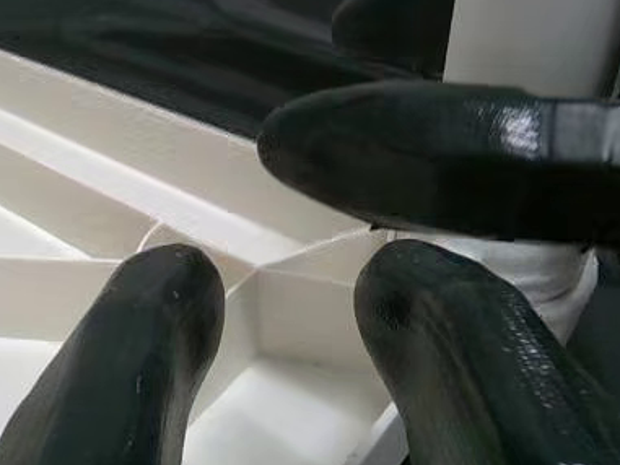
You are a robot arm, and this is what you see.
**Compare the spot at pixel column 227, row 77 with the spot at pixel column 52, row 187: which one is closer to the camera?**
The spot at pixel column 52, row 187

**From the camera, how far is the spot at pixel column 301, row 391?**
16.4 cm

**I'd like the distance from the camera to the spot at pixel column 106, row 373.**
6.1 cm

